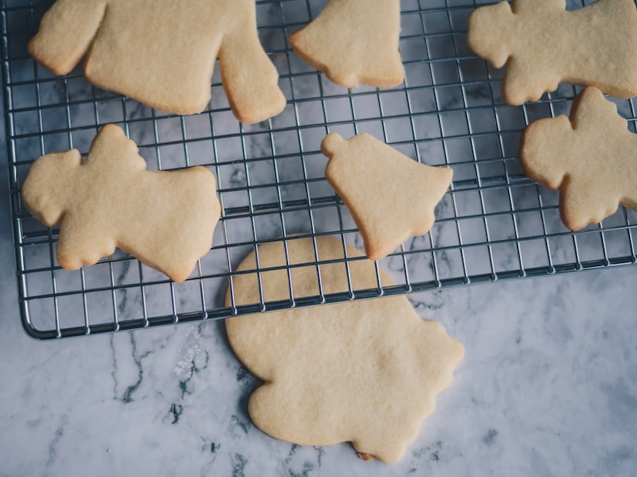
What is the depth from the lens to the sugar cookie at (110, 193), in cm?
47.6
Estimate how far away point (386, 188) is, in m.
0.48
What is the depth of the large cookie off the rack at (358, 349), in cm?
50.1
